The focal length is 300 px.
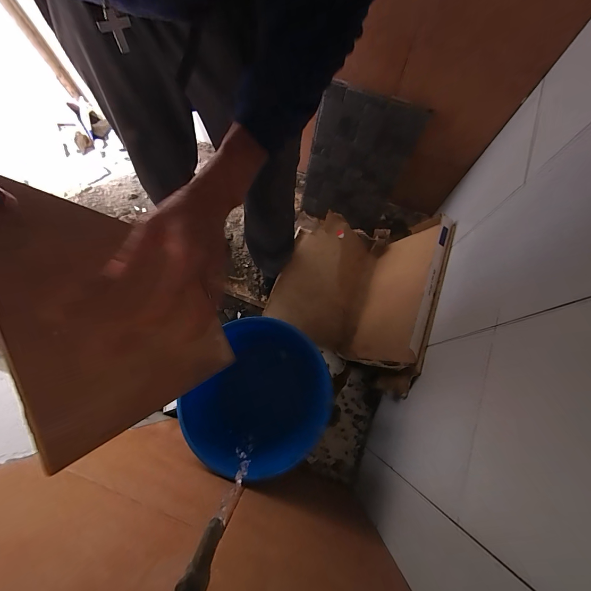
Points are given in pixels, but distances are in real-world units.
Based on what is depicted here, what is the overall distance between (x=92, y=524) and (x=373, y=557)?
45.4cm

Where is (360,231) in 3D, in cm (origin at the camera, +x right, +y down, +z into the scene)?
(23.6, -23.2, 107.1)

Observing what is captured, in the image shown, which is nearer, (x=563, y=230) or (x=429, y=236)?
(x=563, y=230)

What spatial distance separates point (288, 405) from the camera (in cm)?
65.4

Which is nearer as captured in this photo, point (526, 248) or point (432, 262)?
point (526, 248)

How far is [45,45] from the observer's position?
1.059m

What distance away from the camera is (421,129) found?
82.4cm

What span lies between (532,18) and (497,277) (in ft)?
1.714

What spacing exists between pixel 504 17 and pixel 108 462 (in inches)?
44.74

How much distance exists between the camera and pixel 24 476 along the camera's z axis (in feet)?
1.228

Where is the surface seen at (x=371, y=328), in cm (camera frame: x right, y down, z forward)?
(23.7, 10.4, 92.4)

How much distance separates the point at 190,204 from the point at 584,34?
2.719 feet

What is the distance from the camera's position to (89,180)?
4.046 feet

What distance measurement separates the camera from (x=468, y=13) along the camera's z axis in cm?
63.7

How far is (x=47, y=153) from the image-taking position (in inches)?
52.80

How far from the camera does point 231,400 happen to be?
66.1 centimetres

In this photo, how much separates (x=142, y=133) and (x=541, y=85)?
84.4cm

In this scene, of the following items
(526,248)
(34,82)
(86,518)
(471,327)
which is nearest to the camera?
(86,518)

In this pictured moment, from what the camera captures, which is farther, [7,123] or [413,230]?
[7,123]

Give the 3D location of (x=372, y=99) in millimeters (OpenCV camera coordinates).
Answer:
(217, -550, 831)

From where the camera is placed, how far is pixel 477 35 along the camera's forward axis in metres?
0.649

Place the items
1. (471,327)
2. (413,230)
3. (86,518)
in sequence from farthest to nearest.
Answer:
(413,230)
(471,327)
(86,518)

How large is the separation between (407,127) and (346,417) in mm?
885
